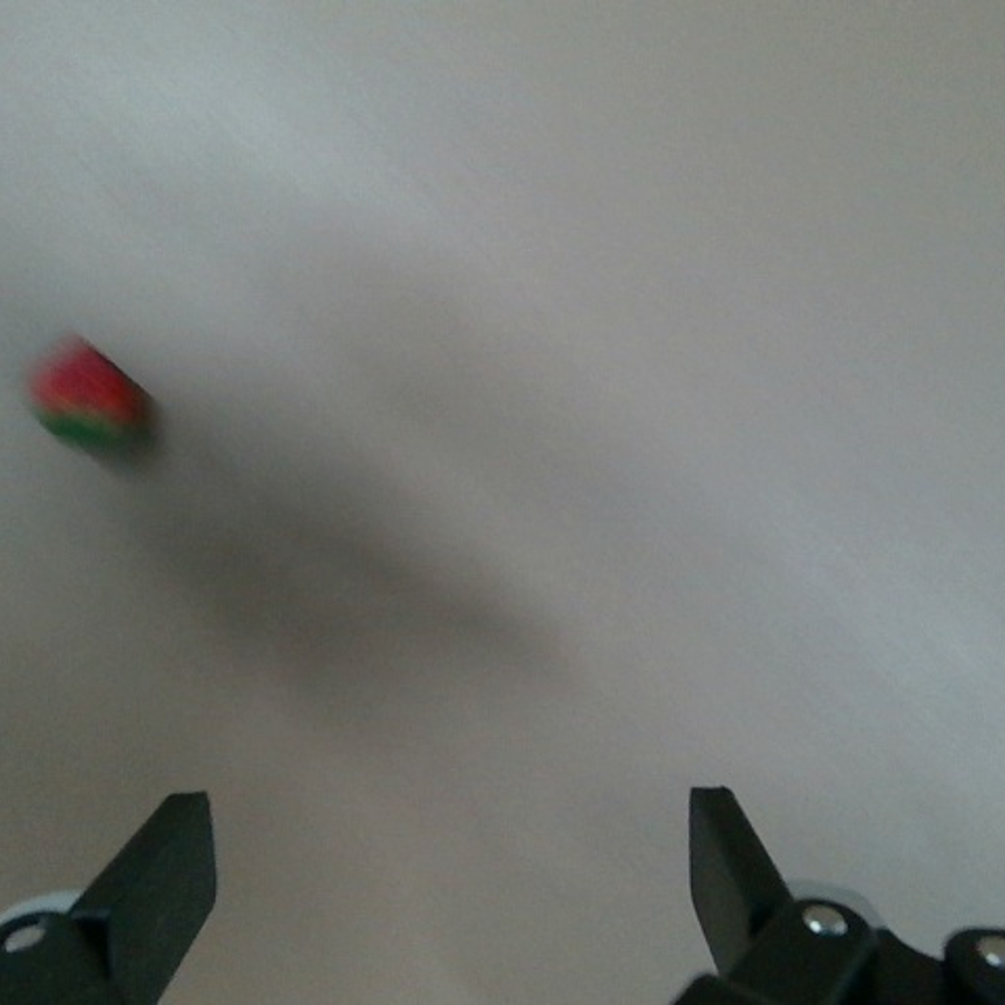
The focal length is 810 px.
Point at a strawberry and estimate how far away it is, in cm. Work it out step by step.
Pixel: (88, 398)
Edge pixels: (42, 363), (143, 451)
Apparent span = √((143 − 42)² + (451 − 363)²) = 134 px
Actual span ≈ 4.9 cm
Distance from the camera = focal length × actual span / apparent span = 810 × 4.9 / 134 = 29.6 cm
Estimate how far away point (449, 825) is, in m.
0.282
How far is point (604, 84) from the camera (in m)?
0.281
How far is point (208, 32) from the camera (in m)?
0.292
